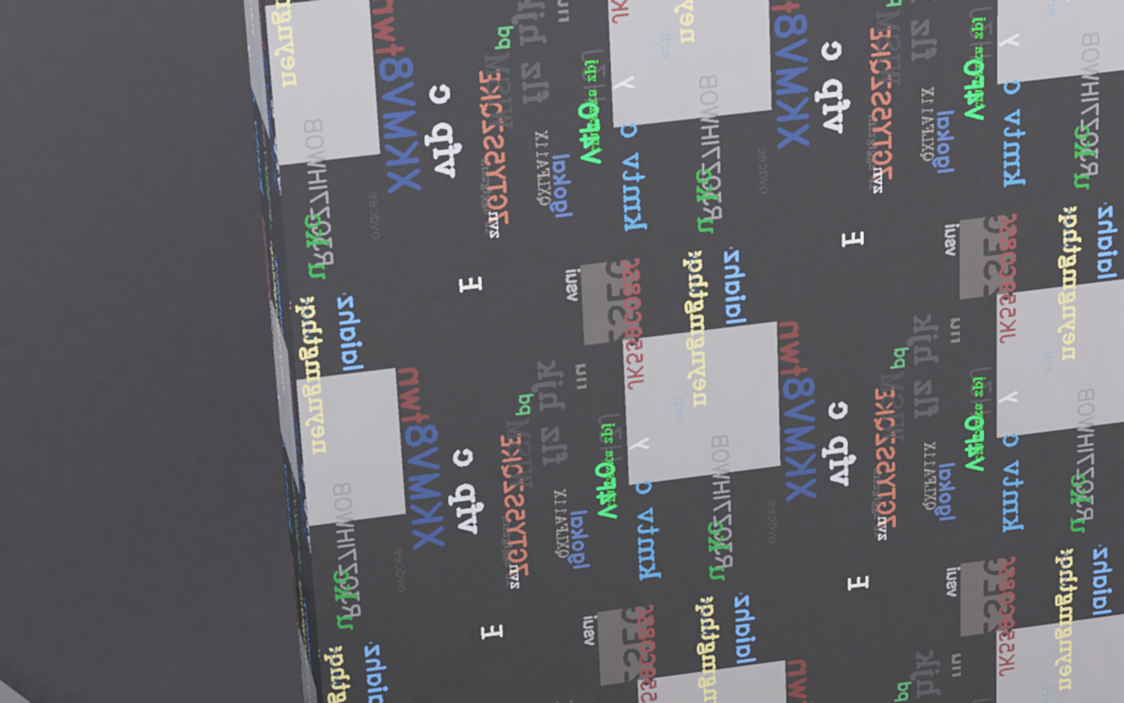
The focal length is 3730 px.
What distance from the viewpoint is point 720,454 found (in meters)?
0.816

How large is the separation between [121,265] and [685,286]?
23.8 cm

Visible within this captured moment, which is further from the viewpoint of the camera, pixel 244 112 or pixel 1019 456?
pixel 244 112

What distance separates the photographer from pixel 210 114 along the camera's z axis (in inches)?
39.01

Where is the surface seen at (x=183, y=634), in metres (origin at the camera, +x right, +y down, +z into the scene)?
(-0.105, 0.079, 1.039)

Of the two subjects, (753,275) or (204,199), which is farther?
(204,199)

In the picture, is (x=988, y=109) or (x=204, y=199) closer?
(x=988, y=109)

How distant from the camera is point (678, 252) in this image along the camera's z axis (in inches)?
31.29

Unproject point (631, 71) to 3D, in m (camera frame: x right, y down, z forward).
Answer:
(0.015, -0.058, 0.776)

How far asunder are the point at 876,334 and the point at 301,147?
0.135m

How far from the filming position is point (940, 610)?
2.765ft

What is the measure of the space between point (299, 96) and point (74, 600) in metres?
0.287

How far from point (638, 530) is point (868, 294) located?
0.238 ft

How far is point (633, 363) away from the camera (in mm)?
803

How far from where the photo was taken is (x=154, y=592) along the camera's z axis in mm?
1029

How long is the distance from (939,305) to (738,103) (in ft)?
0.223

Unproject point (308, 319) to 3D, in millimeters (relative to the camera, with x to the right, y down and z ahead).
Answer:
(-53, -7, 785)

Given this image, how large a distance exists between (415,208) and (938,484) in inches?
5.45

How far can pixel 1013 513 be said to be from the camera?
0.836 metres

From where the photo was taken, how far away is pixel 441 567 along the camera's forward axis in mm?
814

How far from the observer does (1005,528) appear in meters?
0.837
